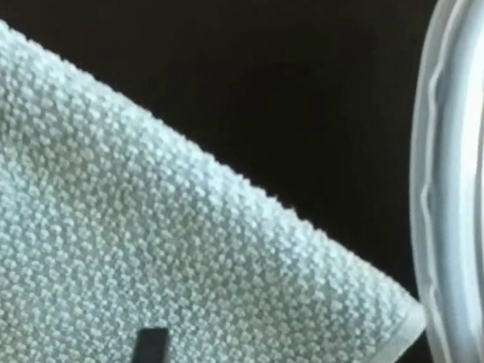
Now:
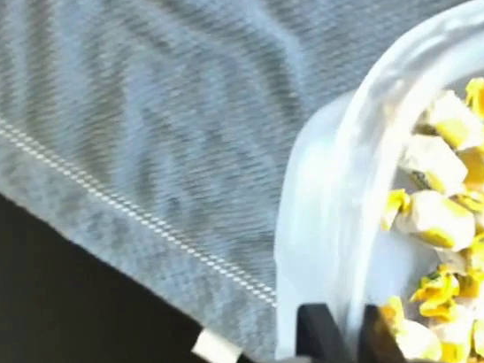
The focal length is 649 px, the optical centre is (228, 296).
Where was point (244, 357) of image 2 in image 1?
out of view
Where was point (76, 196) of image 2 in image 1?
out of view
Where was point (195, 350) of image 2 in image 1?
out of view
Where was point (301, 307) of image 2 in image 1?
moved
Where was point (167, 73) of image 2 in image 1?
out of view
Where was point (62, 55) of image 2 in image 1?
out of view
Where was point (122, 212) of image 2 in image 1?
out of view
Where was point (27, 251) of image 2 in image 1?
out of view
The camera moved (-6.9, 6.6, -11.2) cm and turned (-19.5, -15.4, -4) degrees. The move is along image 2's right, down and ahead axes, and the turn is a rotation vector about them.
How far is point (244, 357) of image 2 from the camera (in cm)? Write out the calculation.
Same point in image 1: out of view, so can't triangulate
Depth by eye ~ 51.7 cm
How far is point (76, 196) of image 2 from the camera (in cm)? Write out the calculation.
Same point in image 1: out of view, so can't triangulate
Depth by eye ~ 48.0 cm
